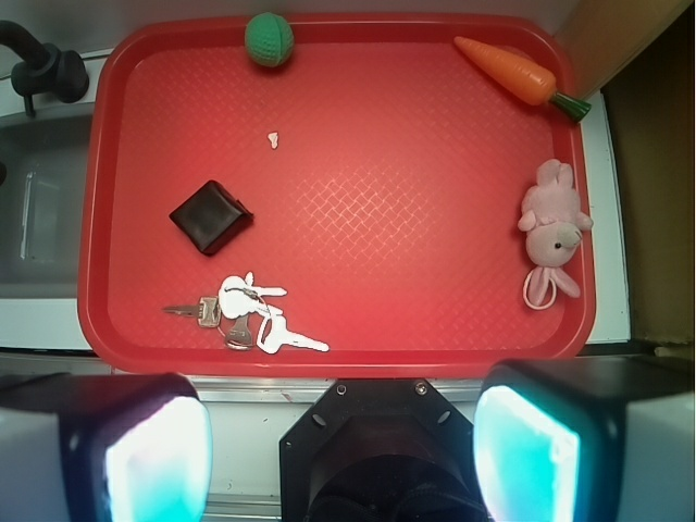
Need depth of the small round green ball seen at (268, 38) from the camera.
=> 0.311 m
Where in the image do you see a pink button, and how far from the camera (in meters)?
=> not found
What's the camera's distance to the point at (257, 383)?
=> 0.321 m
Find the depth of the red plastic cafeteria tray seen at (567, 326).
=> 0.313 m
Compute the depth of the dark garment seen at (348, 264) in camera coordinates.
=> not found
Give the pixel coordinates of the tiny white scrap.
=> (273, 138)
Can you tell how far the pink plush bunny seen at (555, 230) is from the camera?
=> 0.300 m
